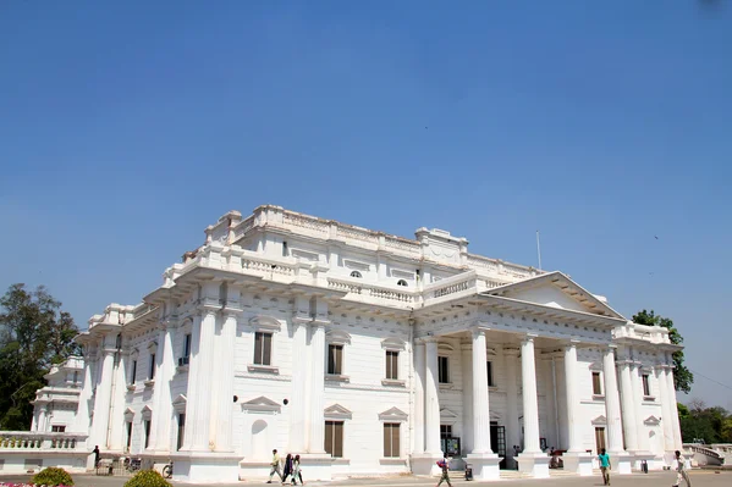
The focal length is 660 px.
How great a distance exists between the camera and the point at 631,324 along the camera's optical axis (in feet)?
144

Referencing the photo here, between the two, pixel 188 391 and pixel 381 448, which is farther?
pixel 381 448

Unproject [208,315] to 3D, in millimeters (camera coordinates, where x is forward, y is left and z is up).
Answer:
(26475, 6335, -2902)

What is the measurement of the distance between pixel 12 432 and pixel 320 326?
13.9 m

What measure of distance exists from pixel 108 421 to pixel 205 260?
47.5 feet

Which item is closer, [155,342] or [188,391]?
[188,391]

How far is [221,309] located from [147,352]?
9.25 metres

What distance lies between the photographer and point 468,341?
3450cm

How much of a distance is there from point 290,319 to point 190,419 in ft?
20.0

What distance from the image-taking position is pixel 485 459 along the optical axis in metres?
29.1

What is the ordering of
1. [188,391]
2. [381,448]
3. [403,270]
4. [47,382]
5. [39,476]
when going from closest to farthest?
[39,476] → [188,391] → [381,448] → [403,270] → [47,382]

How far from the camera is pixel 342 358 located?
30806mm

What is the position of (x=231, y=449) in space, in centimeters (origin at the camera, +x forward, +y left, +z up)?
(2556, 522, -802)

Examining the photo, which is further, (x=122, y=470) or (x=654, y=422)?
(x=654, y=422)

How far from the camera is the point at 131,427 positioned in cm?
3410

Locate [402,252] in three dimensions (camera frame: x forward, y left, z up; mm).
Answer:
(40002, -2224, -526)

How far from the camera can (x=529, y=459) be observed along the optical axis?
30.3 m

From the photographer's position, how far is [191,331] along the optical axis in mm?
28036

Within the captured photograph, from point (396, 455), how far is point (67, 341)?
4857 centimetres

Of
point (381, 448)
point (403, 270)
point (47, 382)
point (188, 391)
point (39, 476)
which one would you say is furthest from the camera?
point (47, 382)

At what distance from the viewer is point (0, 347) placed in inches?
2322

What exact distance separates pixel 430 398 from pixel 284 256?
9.90 meters

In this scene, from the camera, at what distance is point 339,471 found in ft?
95.5
